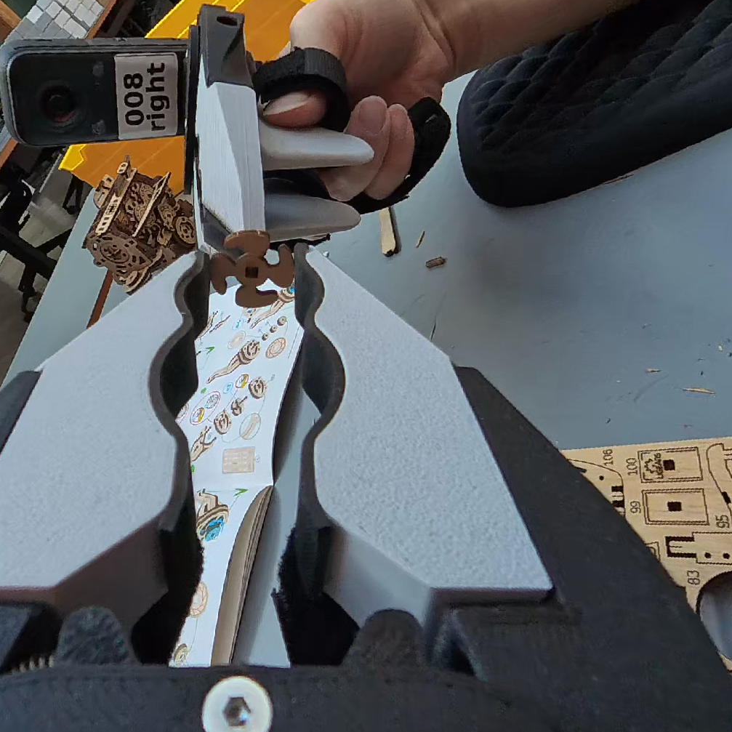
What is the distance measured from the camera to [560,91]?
0.954 ft

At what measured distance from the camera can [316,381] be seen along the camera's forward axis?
0.11 meters

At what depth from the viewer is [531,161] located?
0.28 meters

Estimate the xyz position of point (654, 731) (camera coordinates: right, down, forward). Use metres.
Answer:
(0.024, 0.032, 0.062)

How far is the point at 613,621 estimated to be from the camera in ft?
0.23

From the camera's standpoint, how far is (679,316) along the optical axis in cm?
22.8

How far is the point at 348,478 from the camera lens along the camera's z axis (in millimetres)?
79

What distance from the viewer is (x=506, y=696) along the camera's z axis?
62 mm

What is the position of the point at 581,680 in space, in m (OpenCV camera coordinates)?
(0.019, 0.029, 0.064)

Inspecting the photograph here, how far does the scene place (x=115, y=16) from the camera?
9.934 ft

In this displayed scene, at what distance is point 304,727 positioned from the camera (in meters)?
0.05
